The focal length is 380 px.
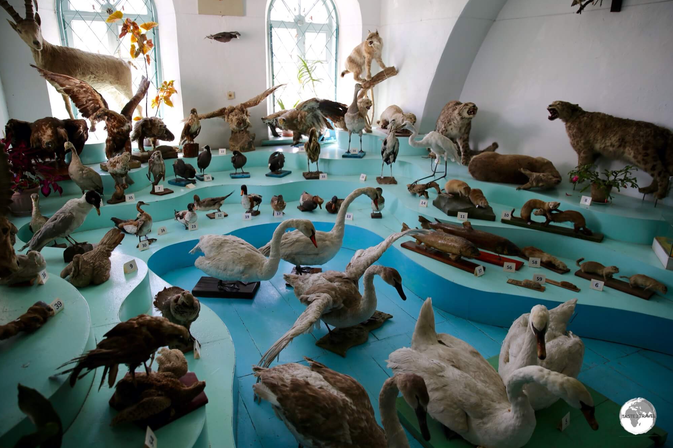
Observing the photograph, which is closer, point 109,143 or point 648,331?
point 648,331

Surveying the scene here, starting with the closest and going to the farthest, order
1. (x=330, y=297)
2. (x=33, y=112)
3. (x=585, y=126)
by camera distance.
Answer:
(x=330, y=297)
(x=585, y=126)
(x=33, y=112)

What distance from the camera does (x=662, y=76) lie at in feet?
12.8

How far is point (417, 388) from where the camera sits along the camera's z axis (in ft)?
5.74

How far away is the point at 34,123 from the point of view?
14.6 feet

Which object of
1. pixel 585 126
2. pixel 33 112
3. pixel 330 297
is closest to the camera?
pixel 330 297

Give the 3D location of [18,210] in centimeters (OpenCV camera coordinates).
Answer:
(-353, -15, 421)

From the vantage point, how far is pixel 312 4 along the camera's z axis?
7.64 metres

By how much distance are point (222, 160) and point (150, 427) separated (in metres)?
5.12

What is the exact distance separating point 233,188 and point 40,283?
3273mm

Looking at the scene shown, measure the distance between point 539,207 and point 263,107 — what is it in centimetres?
518

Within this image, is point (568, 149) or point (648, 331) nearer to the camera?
point (648, 331)

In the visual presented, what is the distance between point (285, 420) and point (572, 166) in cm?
472

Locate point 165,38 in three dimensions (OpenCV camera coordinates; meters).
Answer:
(-2.93, -3.18, 6.50)

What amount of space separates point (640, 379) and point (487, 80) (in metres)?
4.70

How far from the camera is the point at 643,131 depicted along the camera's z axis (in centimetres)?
384

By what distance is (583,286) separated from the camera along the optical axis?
10.8ft

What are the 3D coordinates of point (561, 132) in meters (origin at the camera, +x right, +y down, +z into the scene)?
(2.90, -1.19, 4.90)

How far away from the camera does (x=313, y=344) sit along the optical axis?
3.14 metres

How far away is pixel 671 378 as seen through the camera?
2.76 metres

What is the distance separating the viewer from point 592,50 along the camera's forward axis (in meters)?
4.50

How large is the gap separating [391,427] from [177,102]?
6.47 meters

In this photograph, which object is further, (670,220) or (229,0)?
(229,0)
